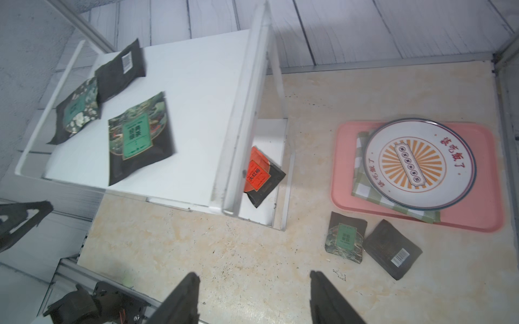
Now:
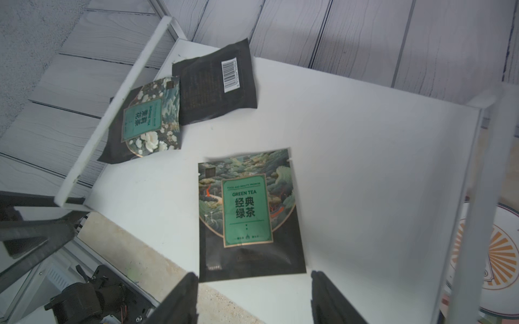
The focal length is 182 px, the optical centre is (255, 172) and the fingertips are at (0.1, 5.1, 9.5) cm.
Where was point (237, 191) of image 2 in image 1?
[131, 125]
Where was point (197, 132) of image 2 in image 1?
[110, 104]
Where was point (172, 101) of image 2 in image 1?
[92, 91]
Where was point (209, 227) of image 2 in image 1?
[115, 153]
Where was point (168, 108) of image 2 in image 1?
[90, 95]
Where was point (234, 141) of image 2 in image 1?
[132, 100]
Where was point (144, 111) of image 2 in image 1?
[75, 104]
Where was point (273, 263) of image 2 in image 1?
[154, 156]
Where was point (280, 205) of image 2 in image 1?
[158, 124]
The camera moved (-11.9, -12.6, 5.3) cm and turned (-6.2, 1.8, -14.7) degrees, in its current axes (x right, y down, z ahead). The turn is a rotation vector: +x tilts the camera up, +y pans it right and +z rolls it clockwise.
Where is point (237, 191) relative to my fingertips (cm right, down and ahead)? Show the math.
Same point in image 1: (131, 125)
Lens distortion: small
Without the rotation = (131, 125) rotated by (6.2, -1.8, 14.7) degrees = (136, 69)
Parallax in y = 69 - 191 = -122 px
Pixels from centre = 69 - 172 = -103 px
Depth = (focal length * move down - pixels from centre * move ahead) / parallax = (182 * (-12.6) - (-103) * 5.3) / (-122) = (-2293.2 - (-545.9)) / (-122) = -1747.3 / (-122) = 14.3 cm
Right of the camera = (x - centre x) * depth / focal length = (237 - 255) * 14.3 / 182 = -1.4 cm
Down from the camera = (y - centre y) * depth / focal length = (191 - 172) * 14.3 / 182 = 1.5 cm
From the fingertips = (right, down, depth) - fingertips = (-1.4, 1.5, 14.3) - (0.1, 5.1, 9.5) = (-1.5, -3.6, 4.8) cm
Between the fingers? no
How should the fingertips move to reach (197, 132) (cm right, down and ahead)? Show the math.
Same point in image 1: (110, 104)
Lens distortion: small
Without the rotation = (110, 104) rotated by (6.2, -1.8, 14.7) degrees = (118, 39)
Parallax in y = 39 - 132 = -93 px
Pixels from centre = 39 - 172 = -133 px
Depth = (focal length * move down - pixels from centre * move ahead) / parallax = (182 * (-12.6) - (-133) * 5.3) / (-93) = (-2293.2 - (-704.9)) / (-93) = -1588.3 / (-93) = 17.1 cm
Right of the camera ~ -5.4 cm
Down from the camera ~ -3.4 cm
From the fingertips = (right, down, depth) - fingertips = (-5.4, -3.4, 17.1) - (0.1, 5.1, 9.5) = (-5.5, -8.5, 7.6) cm
Between the fingers? no
